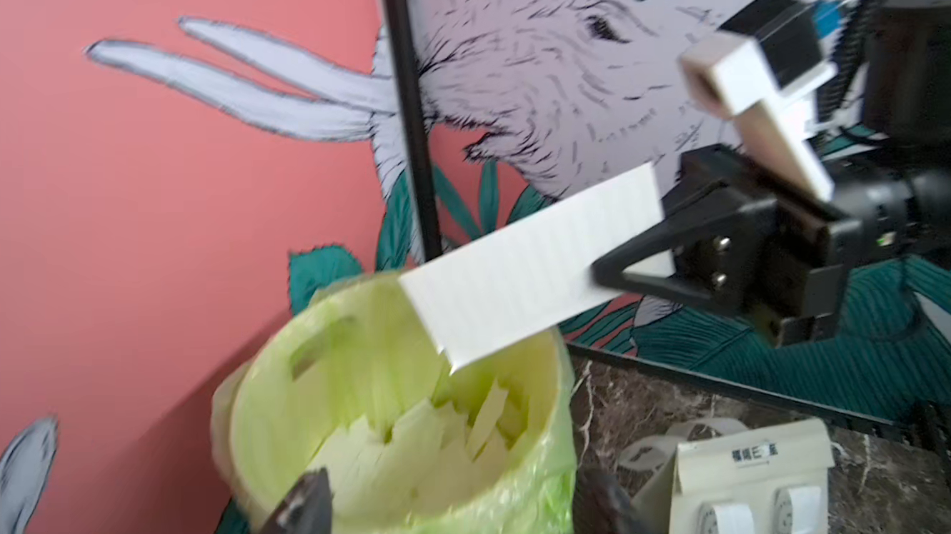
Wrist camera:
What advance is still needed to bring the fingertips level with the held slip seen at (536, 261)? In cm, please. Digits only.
15.6
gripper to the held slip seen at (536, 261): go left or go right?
right
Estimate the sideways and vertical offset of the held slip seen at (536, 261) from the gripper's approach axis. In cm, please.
right by 4.8, down by 4.7
